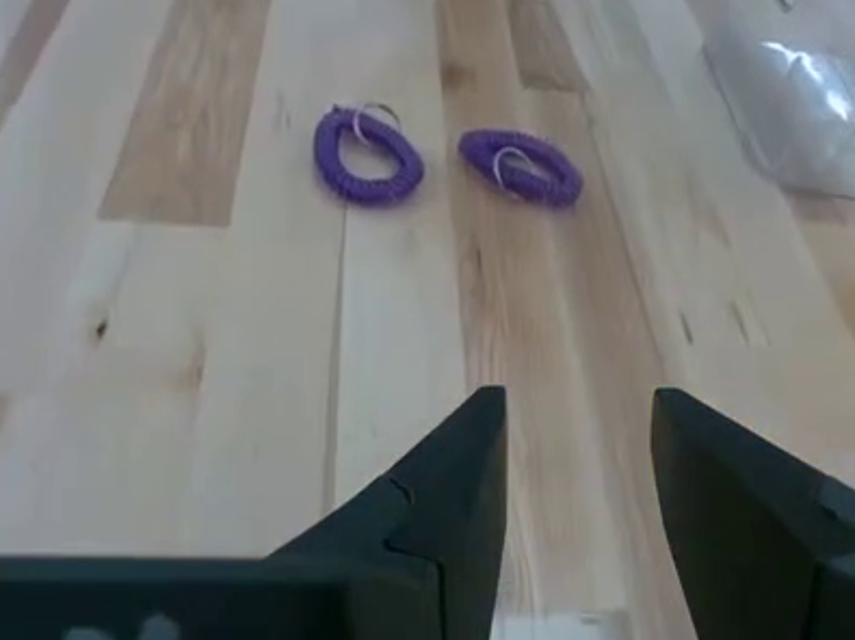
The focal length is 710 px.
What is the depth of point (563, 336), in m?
0.273
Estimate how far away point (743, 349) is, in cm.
29.0
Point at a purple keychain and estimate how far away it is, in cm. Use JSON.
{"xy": [483, 145], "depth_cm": 32.5}
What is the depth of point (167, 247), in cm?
25.8
